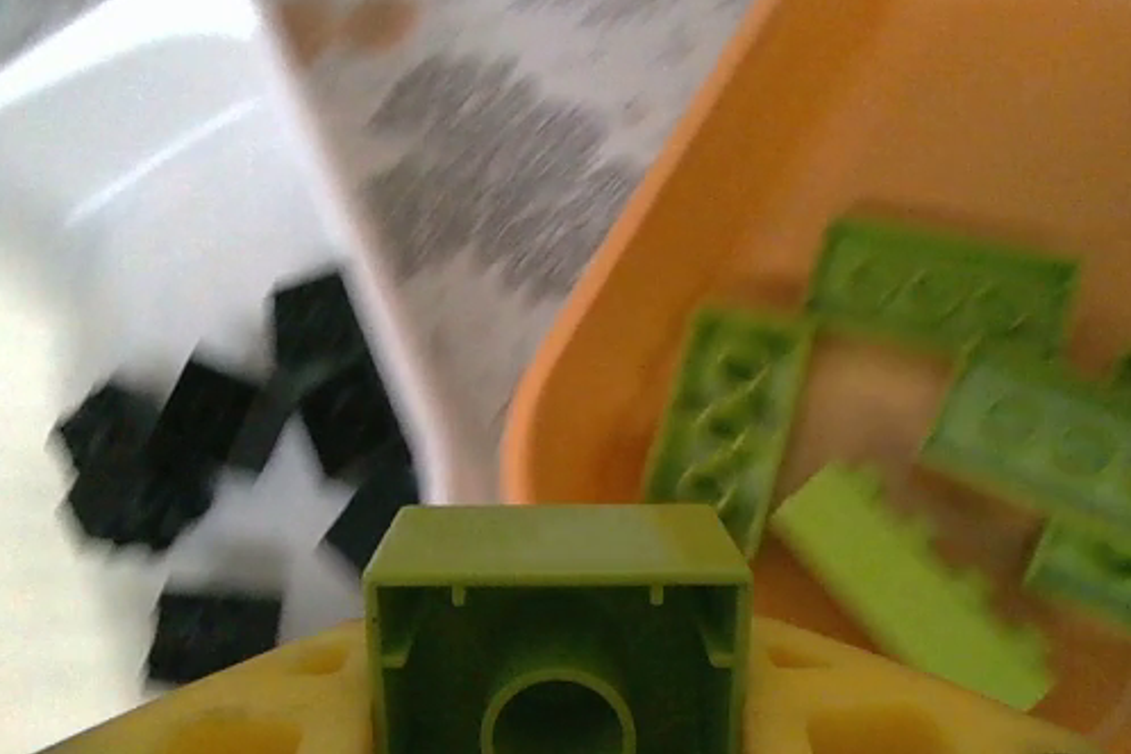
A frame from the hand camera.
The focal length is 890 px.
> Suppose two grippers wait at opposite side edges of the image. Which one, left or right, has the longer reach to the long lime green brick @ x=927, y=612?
left
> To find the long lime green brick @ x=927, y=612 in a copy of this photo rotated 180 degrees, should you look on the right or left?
left
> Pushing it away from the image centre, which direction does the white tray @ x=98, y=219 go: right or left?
left
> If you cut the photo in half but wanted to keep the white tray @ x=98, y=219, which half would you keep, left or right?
left
